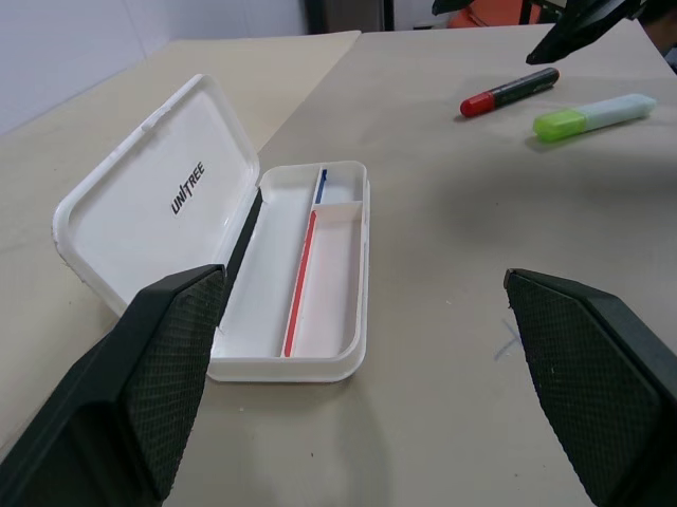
Who is nearer to the camera, the spot at pixel (x=570, y=378) or the red marker near (x=508, y=92)?
Answer: the spot at pixel (x=570, y=378)
Checking: how far is the spot at pixel (x=256, y=323) from my camera right now, in inches?
Answer: 9.6 inches
How far away from the viewer does the spot at pixel (x=248, y=461) sit, in inches?
Answer: 7.4 inches
distance from camera to the spot at pixel (x=480, y=352), in inches?
Answer: 8.1 inches
depth of the spot at pixel (x=451, y=152)
In inches, please.
Answer: 14.2 inches
Can you measure the red marker near (x=508, y=92) to the spot at pixel (x=451, y=152), in inches?
Answer: 4.4 inches
